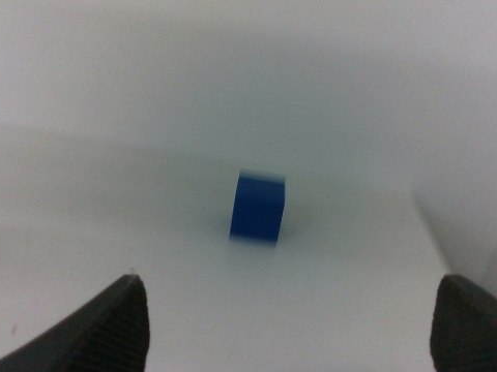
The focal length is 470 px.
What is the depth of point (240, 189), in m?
0.47
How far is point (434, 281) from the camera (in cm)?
48.3
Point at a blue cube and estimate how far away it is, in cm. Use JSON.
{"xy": [257, 207], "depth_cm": 47.0}
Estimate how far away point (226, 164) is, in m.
0.66
